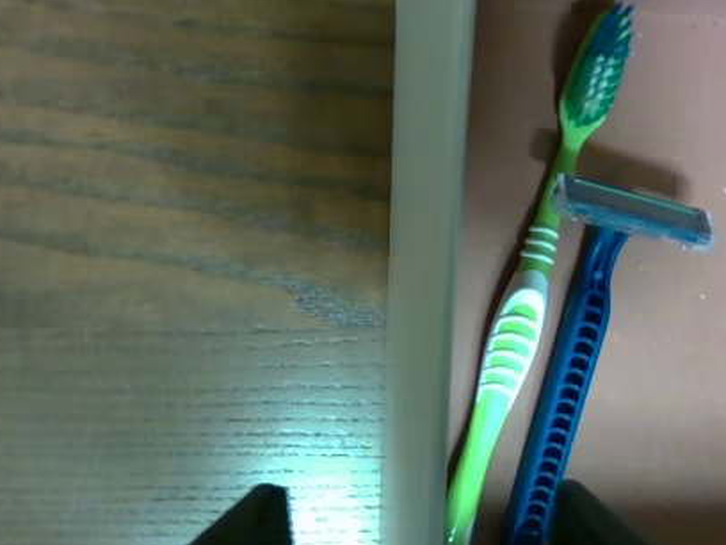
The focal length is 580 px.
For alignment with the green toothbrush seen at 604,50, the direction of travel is right.
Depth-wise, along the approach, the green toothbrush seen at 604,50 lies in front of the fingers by 88 millimeters.
